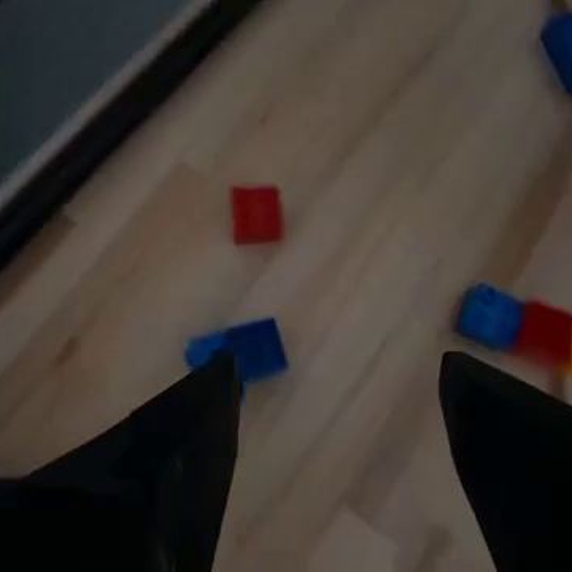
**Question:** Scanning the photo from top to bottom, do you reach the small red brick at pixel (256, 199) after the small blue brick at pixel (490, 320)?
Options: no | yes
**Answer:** no

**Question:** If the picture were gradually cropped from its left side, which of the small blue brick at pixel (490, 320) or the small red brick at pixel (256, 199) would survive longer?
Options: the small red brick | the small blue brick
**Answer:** the small blue brick

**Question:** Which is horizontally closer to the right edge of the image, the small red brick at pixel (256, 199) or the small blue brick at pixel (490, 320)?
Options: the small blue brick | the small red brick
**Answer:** the small blue brick

